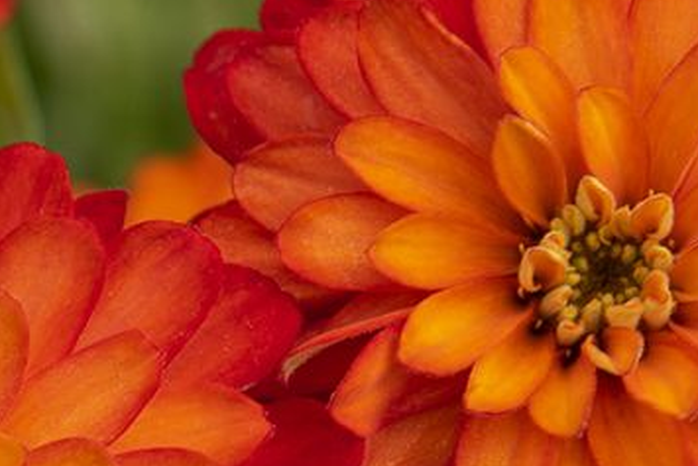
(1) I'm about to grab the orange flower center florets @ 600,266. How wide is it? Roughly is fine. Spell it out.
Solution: thirteen millimetres
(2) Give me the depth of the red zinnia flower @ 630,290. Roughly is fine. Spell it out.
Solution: two hundred fifty-one millimetres
